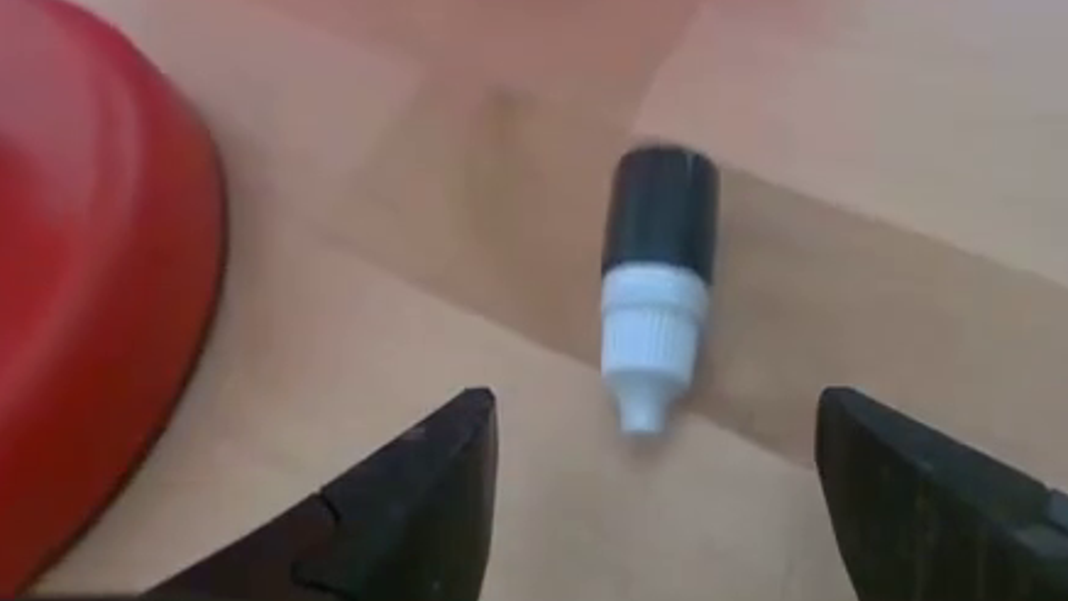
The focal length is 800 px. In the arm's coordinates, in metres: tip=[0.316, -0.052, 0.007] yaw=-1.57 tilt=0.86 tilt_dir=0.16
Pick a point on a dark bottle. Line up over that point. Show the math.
Dark bottle: pixel (656, 289)
Where the gripper would land: (686, 472)
Gap right in the image ≈ -0.002 m
Gap up in the image ≈ 0.025 m
Image right, in the arm's axes = (cos(yaw), sin(yaw)) = (cos(-1.57), sin(-1.57)) = (0.001, -1.000)
Image up, in the arm's axes = (-sin(yaw), cos(yaw)) = (1.000, 0.001)
Move = gap right × image right + gap up × image up = -0.002 × (0.001, -1.000) + 0.025 × (1.000, 0.001) = (0.025, 0.002) m
Target = tip + move = (0.316, -0.052) + (0.025, 0.002) = (0.341, -0.050) m
Distance to move = √(0.025² + 0.002²) = 0.025 m
Already lined up (within 0.02 m)? 0.025 ≥ 0.02, so no
